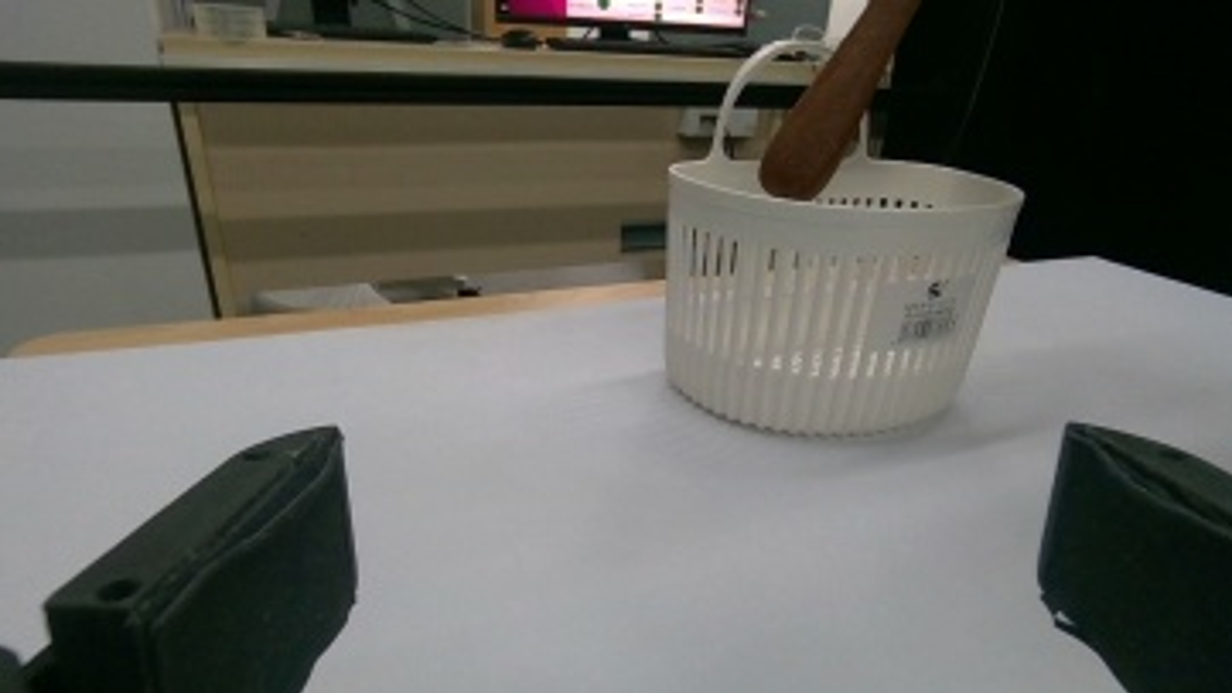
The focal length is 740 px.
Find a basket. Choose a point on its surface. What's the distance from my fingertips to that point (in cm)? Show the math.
Where the fingertips would meet: at (678, 458), depth ≈ 11.4 cm
Basket: at (827, 291), depth ≈ 29.3 cm
Forward = object depth − fingertip depth = 29.3 − 11.4 = 17.9 cm
Right of the fingertips ≈ 7.4 cm
Down from the fingertips ≈ -5.4 cm
Total distance = √(forward² + right² + down²) = √(17.9² + 7.4² + (-5.4)²) = 20.1 cm
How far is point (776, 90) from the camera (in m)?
1.255
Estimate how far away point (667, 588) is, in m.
0.232
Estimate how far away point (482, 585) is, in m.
0.230
